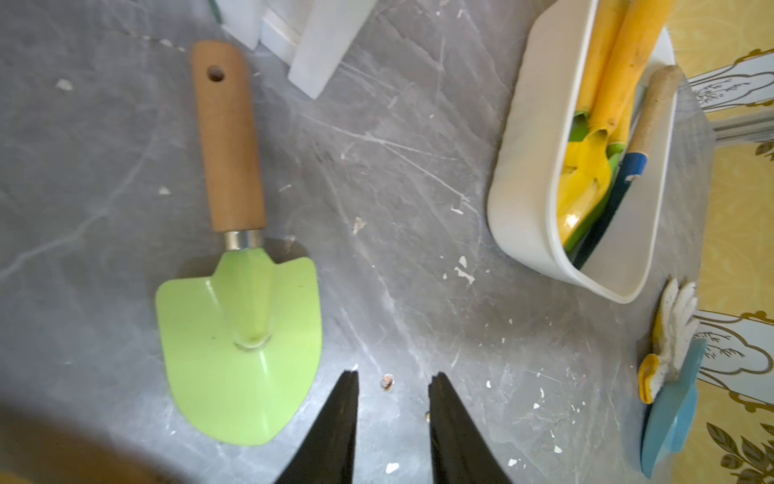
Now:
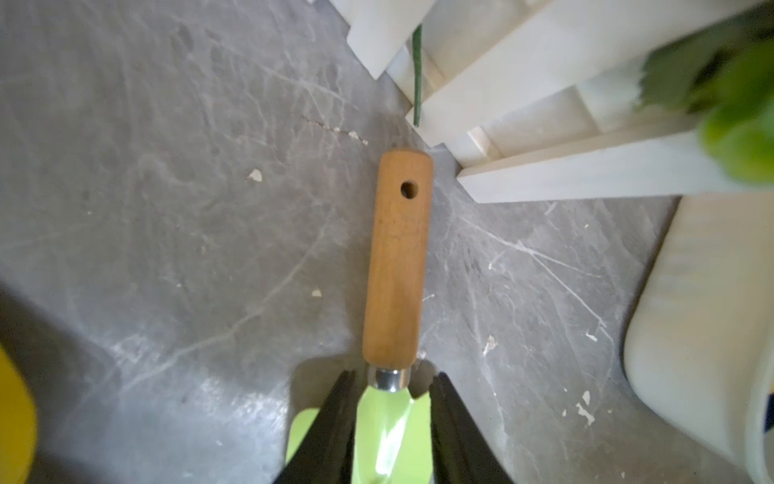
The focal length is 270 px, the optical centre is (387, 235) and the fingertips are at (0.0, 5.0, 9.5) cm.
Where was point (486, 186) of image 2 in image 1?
[305, 74]
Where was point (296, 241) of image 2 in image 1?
[127, 145]
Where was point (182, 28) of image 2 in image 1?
out of view
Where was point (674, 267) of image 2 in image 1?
[512, 137]
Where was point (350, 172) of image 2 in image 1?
[172, 77]
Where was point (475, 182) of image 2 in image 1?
[296, 73]
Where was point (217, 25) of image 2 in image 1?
out of view
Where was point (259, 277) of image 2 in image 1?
[95, 180]
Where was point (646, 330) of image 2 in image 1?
[497, 195]
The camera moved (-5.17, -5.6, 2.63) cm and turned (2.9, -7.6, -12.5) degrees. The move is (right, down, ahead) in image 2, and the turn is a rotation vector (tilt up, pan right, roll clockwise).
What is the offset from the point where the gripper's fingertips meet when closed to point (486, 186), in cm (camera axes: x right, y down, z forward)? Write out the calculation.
In image 1: (305, 74)
Lens distortion: small
Corrected for the turn = (305, 74) rotated by (-2.9, 7.6, 12.5) degrees = (377, 86)
Shift in x = 377 - 486 = -109 px
Pixels from centre = 377 - 387 = -10 px
Depth = (focal length · move right - pixels from centre · move ahead) / shift = (270 · (-5.17) - (-10) · 2.63) / (-109) = (-1395.9 - (-26.3)) / (-109) = -1369.6 / (-109) = 12.6 cm
Right of the camera ≈ 4.6 cm
Down from the camera ≈ -2.1 cm
From the fingertips = (right, down, depth) - fingertips = (4.6, -2.1, 12.6) - (0.0, 5.0, 9.5) = (4.6, -7.1, 3.1) cm
Between the fingers? no
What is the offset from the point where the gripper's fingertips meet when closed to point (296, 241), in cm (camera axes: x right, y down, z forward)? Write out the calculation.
In image 1: (127, 145)
Lens distortion: small
Corrected for the turn = (127, 145) rotated by (-2.9, 7.6, 12.5) degrees = (212, 124)
Shift in y = 124 - 241 = -117 px
Pixels from centre = 124 - 235 = -111 px
Depth = (focal length · move down - pixels from centre · move ahead) / shift = (270 · (-5.6) - (-111) · 2.63) / (-117) = (-1512 - (-291.93)) / (-117) = -1220.07 / (-117) = 10.4 cm
Right of the camera = (x - centre x) · depth / focal length = (296 - 387) · 10.4 / 270 = -3.5 cm
Down from the camera = (y - centre y) · depth / focal length = (241 - 235) · 10.4 / 270 = 0.2 cm
From the fingertips = (right, down, depth) - fingertips = (-3.5, 0.2, 10.4) - (0.0, 5.0, 9.5) = (-3.5, -4.8, 0.9) cm
Between the fingers? no
